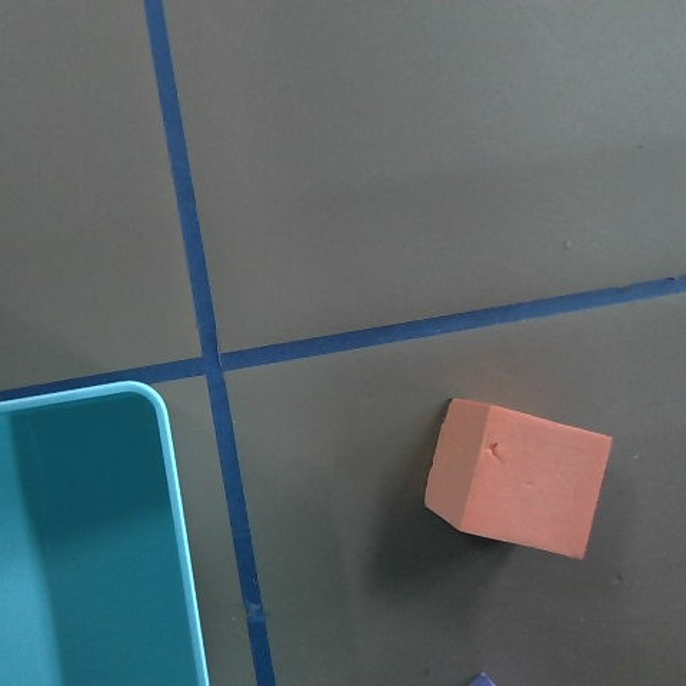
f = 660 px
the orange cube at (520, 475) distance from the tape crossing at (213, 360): 16.4 cm
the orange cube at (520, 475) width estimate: 8.2 cm
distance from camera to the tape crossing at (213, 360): 35.8 cm
